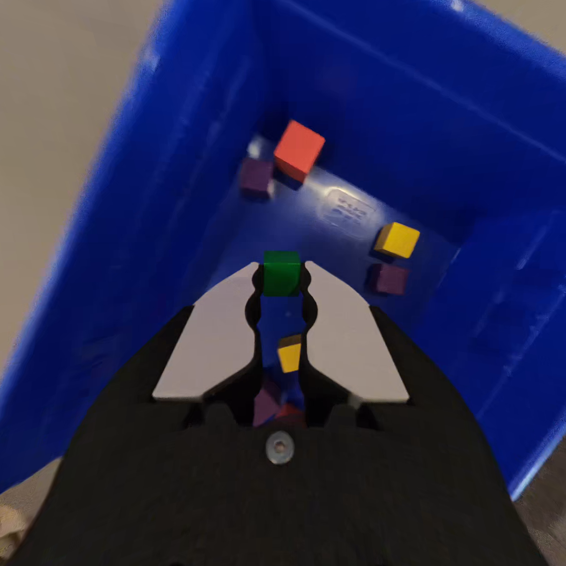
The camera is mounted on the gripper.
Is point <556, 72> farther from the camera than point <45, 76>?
No.
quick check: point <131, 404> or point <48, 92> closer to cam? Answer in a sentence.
Point <131, 404> is in front.
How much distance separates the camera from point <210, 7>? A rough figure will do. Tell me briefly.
Around 9 cm.
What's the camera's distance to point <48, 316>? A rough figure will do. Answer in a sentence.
It's roughly 10 cm from the lens.
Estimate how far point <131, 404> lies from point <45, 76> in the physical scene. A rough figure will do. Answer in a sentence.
It comes to 27 cm.
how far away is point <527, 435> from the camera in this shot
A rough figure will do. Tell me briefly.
10 cm from the camera.
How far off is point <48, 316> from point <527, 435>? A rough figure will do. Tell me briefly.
Somewhere around 21 cm.
